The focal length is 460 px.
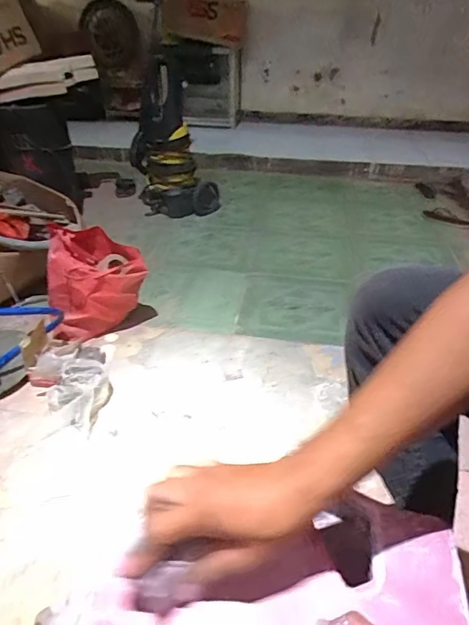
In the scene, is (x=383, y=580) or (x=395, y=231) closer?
(x=383, y=580)

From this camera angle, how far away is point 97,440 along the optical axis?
3.423 feet

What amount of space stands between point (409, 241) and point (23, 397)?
5.246 ft

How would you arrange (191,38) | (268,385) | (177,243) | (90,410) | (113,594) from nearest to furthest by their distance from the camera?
(113,594)
(90,410)
(268,385)
(177,243)
(191,38)

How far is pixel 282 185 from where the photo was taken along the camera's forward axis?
7.643 feet

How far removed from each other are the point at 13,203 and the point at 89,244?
48.6 cm

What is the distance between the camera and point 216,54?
253.2cm

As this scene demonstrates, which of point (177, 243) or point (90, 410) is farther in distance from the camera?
point (177, 243)

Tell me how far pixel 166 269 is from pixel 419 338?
1353 millimetres

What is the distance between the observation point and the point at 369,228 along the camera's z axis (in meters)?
2.06

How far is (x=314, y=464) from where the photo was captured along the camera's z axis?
353 millimetres

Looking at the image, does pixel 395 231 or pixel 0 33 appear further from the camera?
pixel 395 231

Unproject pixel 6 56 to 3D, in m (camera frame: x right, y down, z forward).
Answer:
(-0.790, -0.889, 1.591)

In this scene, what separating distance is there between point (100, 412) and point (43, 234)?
0.71m

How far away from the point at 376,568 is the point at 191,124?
8.794ft

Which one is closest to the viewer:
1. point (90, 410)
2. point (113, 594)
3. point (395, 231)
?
point (113, 594)

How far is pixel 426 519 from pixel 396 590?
0.243ft

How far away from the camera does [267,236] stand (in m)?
1.93

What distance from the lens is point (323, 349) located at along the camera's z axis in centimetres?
132.8

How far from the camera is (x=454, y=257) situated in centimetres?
186.8

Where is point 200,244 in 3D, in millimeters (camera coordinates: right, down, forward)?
(-137, -273, 1848)

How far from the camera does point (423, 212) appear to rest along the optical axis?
209.1 centimetres

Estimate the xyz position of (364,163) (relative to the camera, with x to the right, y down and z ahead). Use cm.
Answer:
(72.3, -83.1, 255.0)
